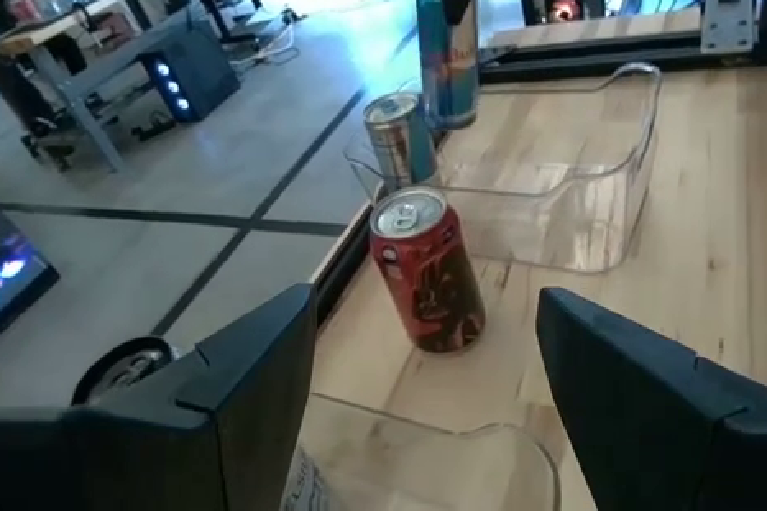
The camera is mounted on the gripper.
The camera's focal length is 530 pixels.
Operator: Were the silver-and-blue soda can @ (447, 41) dragged directly away from the gripper, would it drift left or right in this view? Answer in JSON.
Robot: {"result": "right"}
Operator: Gripper yanks the silver-and-blue soda can @ (447, 41) sideways, camera view: which way does it go, right or left? Answer in JSON.
Robot: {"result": "left"}
